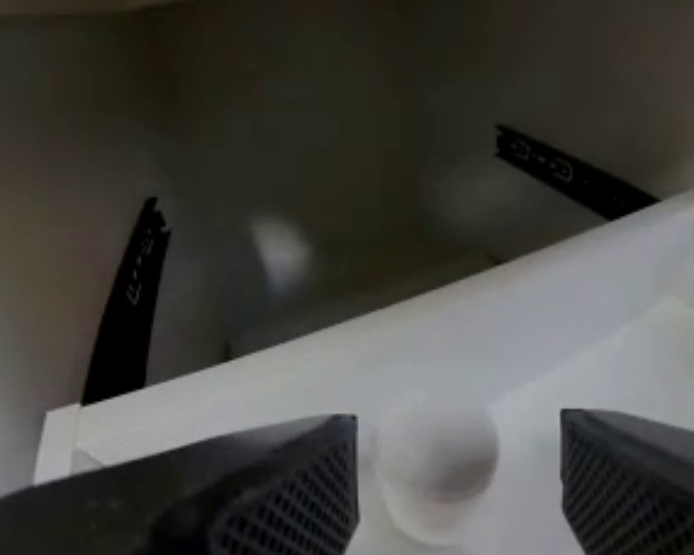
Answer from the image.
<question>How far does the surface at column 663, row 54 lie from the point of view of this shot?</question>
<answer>179 mm.</answer>
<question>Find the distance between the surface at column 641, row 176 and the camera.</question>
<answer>243 mm.</answer>
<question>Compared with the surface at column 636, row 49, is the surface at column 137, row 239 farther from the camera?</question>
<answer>Yes.</answer>
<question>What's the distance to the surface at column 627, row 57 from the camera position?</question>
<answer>211 mm.</answer>
